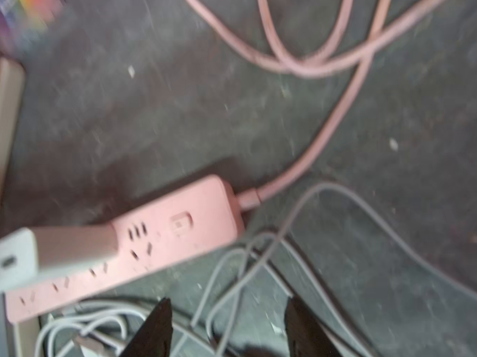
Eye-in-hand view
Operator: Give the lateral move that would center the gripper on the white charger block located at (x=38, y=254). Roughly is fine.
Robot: 4 inches left
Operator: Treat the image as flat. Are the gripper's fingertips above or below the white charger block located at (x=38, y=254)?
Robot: Below
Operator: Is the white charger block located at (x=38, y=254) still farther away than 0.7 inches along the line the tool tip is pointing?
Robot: Yep
